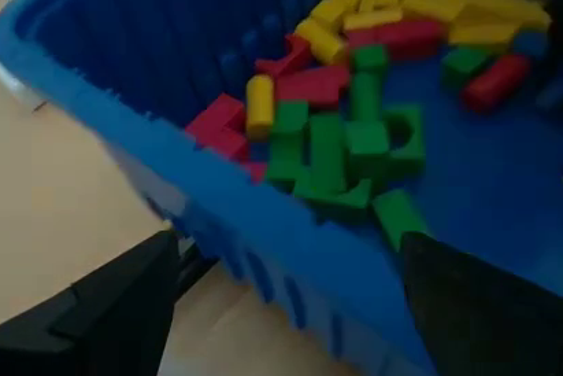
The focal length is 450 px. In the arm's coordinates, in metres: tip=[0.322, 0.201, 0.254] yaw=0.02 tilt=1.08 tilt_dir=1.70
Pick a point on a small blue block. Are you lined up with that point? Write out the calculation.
Small blue block: at (532, 41)
Going straight down, the gripper lands: below the image
Gap right in the image ≈ 0.221 m
Gap up in the image ≈ 0.311 m
Image right, in the arm's axes = (cos(yaw), sin(yaw)) = (cos(0.02), sin(0.02)) = (1.000, 0.020)
Image up, in the arm's axes = (-sin(yaw), cos(yaw)) = (-0.020, 1.000)
Move = gap right * image right + gap up * image up = 0.221 * (1.000, 0.020) + 0.311 * (-0.020, 1.000) = (0.215, 0.315) m
Target = tip + move = (0.322, 0.201) + (0.215, 0.315) = (0.537, 0.516) m
Length of the move = sqrt(0.215^2 + 0.315^2) = 0.381 m
Lined up (within 0.02 m)? 0.381 >= 0.02, so no
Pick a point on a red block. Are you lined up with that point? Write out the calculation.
Red block: at (495, 85)
Going straight down, the gripper lands: below the image
Gap right in the image ≈ 0.174 m
Gap up in the image ≈ 0.268 m
Image right, in the arm's axes = (cos(yaw), sin(yaw)) = (cos(0.02), sin(0.02)) = (1.000, 0.020)
Image up, in the arm's axes = (-sin(yaw), cos(yaw)) = (-0.020, 1.000)
Move = gap right * image right + gap up * image up = 0.174 * (1.000, 0.020) + 0.268 * (-0.020, 1.000) = (0.169, 0.271) m
Target = tip + move = (0.322, 0.201) + (0.169, 0.271) = (0.491, 0.472) m
Length of the move = sqrt(0.169^2 + 0.271^2) = 0.319 m
Lined up (within 0.02 m)? 0.319 >= 0.02, so no
